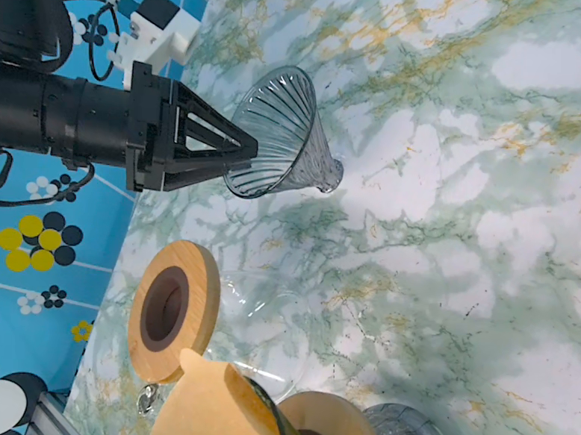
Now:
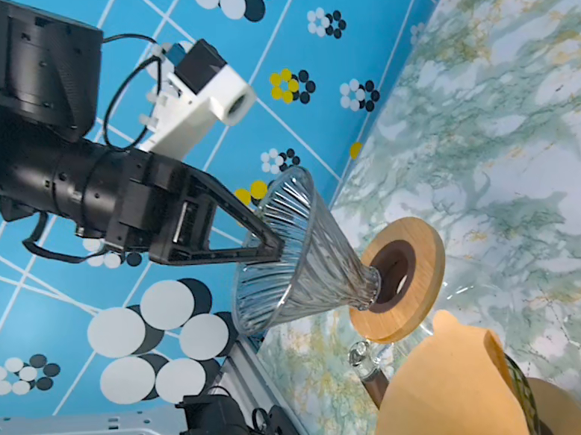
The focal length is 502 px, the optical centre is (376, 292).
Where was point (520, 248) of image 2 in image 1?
[312, 250]
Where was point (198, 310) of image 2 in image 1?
out of view
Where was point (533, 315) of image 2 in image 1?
[332, 316]
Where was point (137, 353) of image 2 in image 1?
out of view
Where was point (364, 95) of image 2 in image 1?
hidden
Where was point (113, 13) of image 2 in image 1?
out of view
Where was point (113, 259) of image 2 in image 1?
out of view
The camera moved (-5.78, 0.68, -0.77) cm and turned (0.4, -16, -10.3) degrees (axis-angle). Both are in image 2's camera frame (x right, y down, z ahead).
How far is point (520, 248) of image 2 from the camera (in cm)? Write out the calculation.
Same point in image 1: (312, 250)
Lens distortion: small
Without the rotation = (312, 250) rotated by (-0.4, 16, 10.3) degrees = (461, 255)
Shift in x = 461 − 520 = -59 px
Pixels from centre = 461 − 376 = 85 px
Depth = (focal length × move right − pixels from centre × move ahead) ÷ shift = (502 × (-5.78) − 85 × (-0.77)) ÷ (-59) = (-2901.56 − (-65.45)) ÷ (-59) = -2836.11 ÷ (-59) = 48.1 cm
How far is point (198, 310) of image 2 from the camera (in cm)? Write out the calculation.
Same point in image 1: out of view, so can't triangulate
Depth by eye ≈ 81.7 cm
